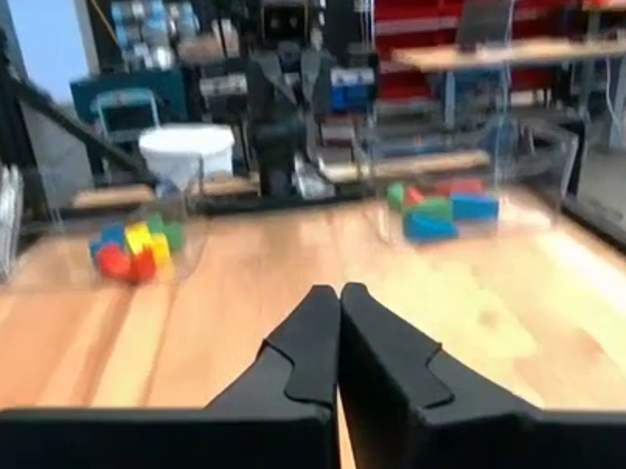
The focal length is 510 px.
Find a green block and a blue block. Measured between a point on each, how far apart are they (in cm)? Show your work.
Green block: at (393, 191), depth ≈ 69.2 cm
Blue block: at (477, 207), depth ≈ 64.5 cm
Difference across the image ≈ 10.1 cm
Depth difference = 69.2 - 64.5 = 4.7 cm
Total distance = √(difference across the image² + depth difference²) = √(10.1² + 4.7²) = 11.1 cm
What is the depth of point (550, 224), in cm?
63.3
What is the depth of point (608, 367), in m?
0.390
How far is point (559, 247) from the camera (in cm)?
57.7
